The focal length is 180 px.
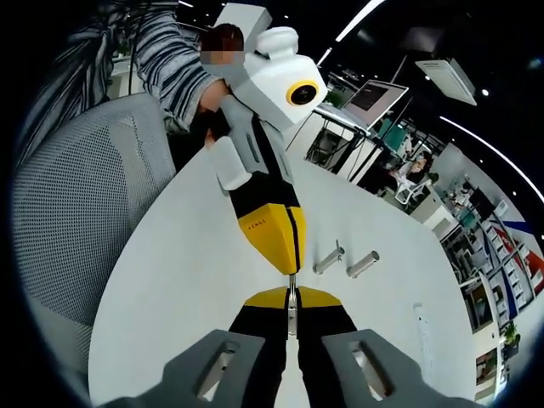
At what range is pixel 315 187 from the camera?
0.462 m

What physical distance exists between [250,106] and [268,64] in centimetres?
3.8

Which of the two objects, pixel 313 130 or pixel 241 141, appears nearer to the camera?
pixel 241 141

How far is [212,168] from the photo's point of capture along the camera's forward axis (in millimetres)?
341

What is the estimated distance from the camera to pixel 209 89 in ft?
0.392

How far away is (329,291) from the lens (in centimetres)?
25.6

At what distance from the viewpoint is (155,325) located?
12.4cm

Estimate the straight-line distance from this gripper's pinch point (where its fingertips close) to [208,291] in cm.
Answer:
11.7

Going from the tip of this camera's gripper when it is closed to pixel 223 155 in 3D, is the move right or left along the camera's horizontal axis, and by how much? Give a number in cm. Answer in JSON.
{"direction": "left", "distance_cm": 4.0}

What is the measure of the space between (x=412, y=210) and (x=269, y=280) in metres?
3.675

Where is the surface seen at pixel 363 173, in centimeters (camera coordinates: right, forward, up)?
(99.7, 206.6, 42.4)

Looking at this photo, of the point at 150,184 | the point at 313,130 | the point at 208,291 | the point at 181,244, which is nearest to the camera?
the point at 208,291

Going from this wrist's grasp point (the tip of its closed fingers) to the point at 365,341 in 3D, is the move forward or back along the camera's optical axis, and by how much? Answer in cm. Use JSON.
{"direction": "back", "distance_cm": 7.9}

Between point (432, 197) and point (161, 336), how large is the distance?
3771 mm

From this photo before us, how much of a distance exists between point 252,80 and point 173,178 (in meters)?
0.264

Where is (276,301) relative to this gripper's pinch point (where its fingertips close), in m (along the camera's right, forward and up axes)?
(-0.008, -0.036, 0.010)

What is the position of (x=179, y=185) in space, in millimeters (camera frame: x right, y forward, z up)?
(-180, 274, 38)

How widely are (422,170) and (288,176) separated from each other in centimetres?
265.3

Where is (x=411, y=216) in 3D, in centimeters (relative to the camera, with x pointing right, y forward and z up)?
(247.1, 282.7, -16.5)

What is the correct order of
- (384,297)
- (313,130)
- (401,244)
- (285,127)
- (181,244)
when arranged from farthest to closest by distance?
(313,130) > (401,244) > (384,297) > (181,244) > (285,127)

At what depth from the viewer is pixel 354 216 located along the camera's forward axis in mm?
451

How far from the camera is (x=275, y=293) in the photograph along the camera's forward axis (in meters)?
0.100

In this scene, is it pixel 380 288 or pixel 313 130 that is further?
pixel 313 130

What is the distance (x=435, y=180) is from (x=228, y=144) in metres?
5.037

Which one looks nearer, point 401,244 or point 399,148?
point 401,244

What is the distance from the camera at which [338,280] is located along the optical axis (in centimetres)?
27.8

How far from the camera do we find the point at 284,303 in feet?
0.287
